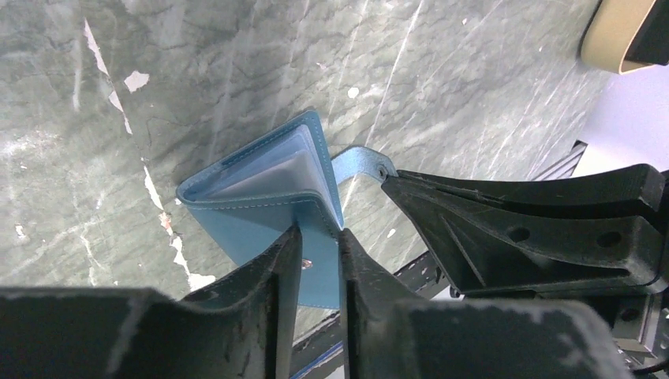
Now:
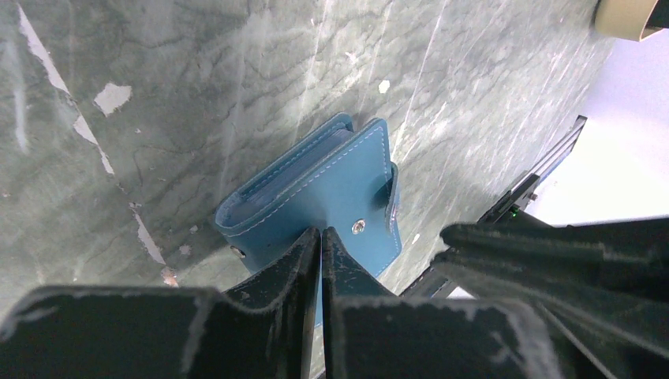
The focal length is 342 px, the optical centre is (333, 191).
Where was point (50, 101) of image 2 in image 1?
[96, 79]
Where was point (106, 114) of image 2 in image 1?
[131, 92]
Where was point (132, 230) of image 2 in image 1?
[140, 178]
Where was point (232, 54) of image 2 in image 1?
[223, 58]
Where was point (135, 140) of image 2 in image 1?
[148, 111]
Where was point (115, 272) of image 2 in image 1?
[126, 208]
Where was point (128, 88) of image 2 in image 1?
[147, 75]
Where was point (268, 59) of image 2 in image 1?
[251, 63]
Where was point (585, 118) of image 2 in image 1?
[585, 145]
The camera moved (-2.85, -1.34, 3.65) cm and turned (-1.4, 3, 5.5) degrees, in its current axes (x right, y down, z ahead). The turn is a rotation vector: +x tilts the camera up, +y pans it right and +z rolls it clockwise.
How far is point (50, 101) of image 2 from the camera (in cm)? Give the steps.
In image 1: (96, 79)
Lens distortion: small
Corrected for the turn = (96, 79) rotated by (1.4, -3, -5.5) degrees = (56, 90)
Disparity in y = 90 - 101 = -11 px
Pixels from centre = 90 - 191 = -101 px
Depth = (focal length * move down - pixels from centre * move ahead) / disparity = (342 * (-1.34) - (-101) * 3.65) / (-11) = (-458.28 - (-368.65)) / (-11) = -89.63 / (-11) = 8.1 cm
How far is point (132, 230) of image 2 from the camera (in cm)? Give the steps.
In image 1: (140, 178)
Lens distortion: small
Corrected for the turn = (140, 178) rotated by (1.4, -3, -5.5) degrees = (115, 189)
Disparity in y = 189 - 230 = -41 px
Pixels from centre = 189 - 191 = -2 px
Depth = (focal length * move down - pixels from centre * move ahead) / disparity = (342 * (-1.34) - (-2) * 3.65) / (-41) = (-458.28 - (-7.3)) / (-41) = -450.98 / (-41) = 11.0 cm
